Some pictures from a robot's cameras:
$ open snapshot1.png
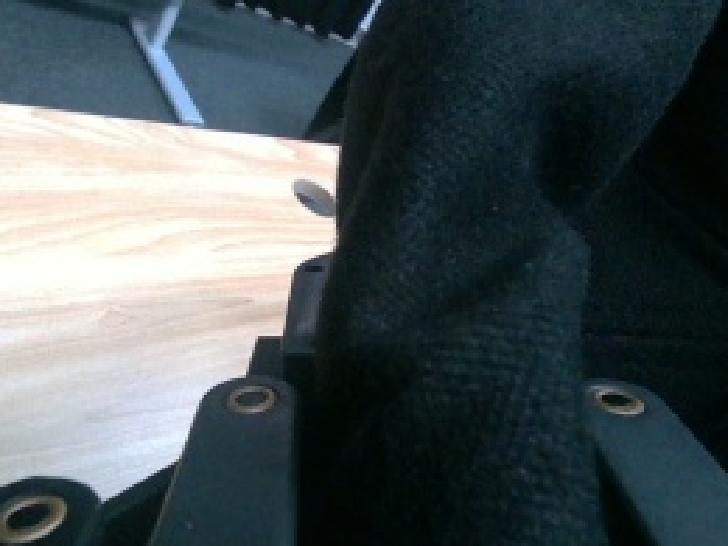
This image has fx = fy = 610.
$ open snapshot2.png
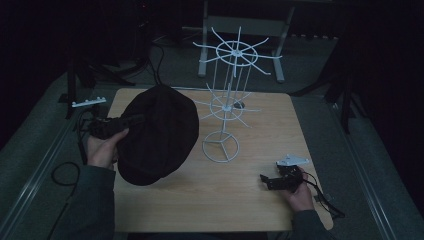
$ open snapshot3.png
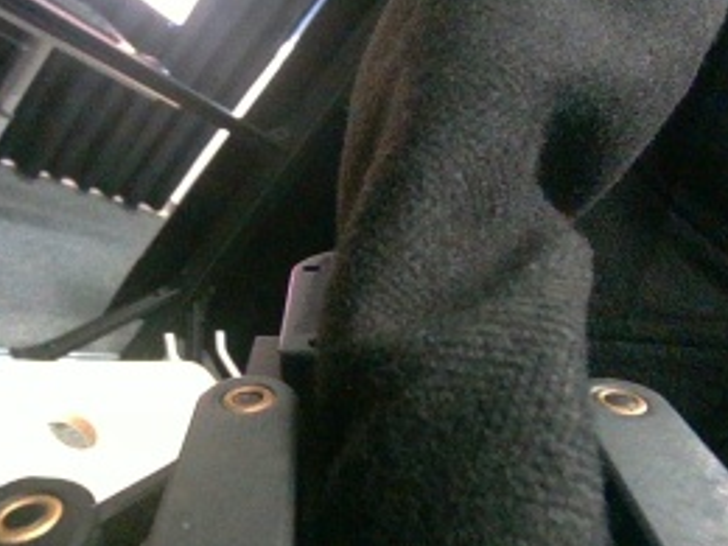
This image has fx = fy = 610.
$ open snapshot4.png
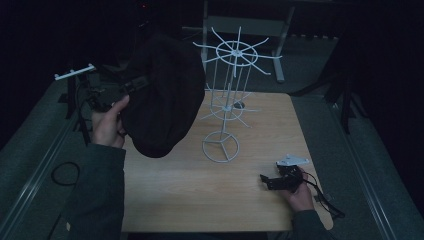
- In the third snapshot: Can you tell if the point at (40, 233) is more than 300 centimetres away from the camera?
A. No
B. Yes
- A
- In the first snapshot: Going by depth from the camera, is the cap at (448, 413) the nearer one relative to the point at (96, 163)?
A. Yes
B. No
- A
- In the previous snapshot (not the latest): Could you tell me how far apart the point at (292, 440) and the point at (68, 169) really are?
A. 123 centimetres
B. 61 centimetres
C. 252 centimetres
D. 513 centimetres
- C
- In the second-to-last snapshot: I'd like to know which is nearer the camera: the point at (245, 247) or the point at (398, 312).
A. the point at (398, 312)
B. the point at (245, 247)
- A
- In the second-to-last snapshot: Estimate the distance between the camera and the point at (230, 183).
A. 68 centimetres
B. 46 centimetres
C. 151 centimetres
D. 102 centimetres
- C
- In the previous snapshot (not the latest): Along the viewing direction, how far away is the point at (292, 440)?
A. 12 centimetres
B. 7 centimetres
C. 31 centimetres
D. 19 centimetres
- B
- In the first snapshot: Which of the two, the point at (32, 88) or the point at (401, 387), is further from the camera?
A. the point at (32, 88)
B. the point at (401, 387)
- A
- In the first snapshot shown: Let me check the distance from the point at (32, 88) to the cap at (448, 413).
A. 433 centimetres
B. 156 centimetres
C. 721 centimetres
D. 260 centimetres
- B
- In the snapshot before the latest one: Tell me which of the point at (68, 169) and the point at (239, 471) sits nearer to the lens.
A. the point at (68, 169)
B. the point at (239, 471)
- B
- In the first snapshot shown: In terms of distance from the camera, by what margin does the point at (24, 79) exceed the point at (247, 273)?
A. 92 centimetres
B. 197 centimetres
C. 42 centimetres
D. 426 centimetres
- A
